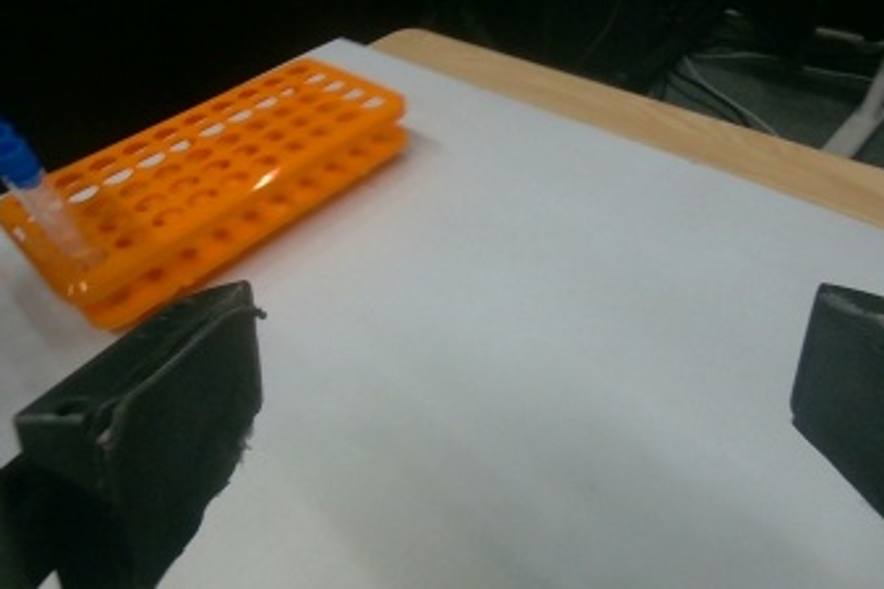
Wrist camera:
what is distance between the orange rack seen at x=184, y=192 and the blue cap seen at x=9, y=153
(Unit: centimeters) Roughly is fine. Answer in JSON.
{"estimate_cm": 10}

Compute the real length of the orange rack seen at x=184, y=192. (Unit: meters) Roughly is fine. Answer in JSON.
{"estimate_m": 0.24}

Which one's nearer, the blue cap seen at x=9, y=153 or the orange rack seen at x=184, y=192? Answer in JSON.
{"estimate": "blue cap"}

